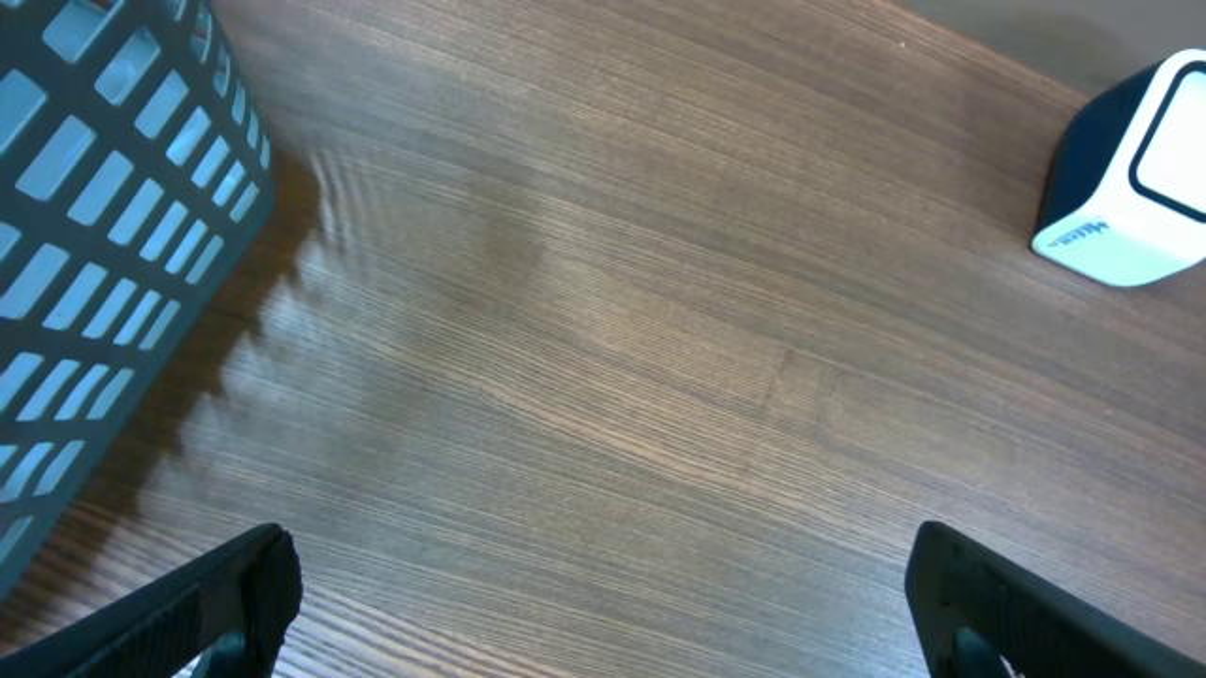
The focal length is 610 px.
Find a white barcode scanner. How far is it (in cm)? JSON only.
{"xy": [1124, 204], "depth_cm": 37.1}
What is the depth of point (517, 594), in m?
0.334
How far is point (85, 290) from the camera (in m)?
0.217
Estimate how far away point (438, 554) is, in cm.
33.1
